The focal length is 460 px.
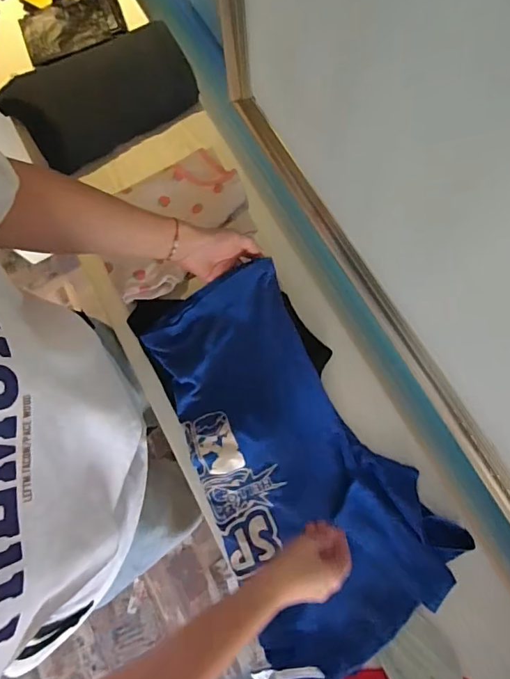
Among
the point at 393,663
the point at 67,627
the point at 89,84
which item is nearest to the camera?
the point at 67,627

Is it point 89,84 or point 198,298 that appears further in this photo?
point 89,84

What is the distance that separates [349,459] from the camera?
664 mm

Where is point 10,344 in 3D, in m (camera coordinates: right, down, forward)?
(-0.128, 0.002, 0.243)

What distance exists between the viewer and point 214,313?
0.724 m

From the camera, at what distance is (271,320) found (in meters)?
0.705

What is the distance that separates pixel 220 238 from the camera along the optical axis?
64.4cm

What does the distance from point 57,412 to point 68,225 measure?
283mm

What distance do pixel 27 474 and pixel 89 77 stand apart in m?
1.020

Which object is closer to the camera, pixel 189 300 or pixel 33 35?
pixel 189 300

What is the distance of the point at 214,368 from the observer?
701mm

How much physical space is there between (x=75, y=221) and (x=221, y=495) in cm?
41.8

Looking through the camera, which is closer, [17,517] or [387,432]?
[17,517]

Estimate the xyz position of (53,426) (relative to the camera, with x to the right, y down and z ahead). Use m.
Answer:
(-0.114, 0.049, 0.264)

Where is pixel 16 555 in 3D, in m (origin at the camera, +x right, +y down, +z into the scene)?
(-0.116, 0.105, 0.230)

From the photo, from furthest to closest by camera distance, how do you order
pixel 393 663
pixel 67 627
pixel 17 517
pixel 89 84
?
pixel 89 84 → pixel 393 663 → pixel 67 627 → pixel 17 517

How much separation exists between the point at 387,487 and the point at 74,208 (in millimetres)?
539

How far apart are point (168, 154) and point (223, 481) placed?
630 millimetres

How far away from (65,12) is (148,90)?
0.304 m

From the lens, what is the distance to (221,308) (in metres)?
0.724

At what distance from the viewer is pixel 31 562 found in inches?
9.32

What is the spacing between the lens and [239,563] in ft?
2.110

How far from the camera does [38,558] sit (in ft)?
0.796
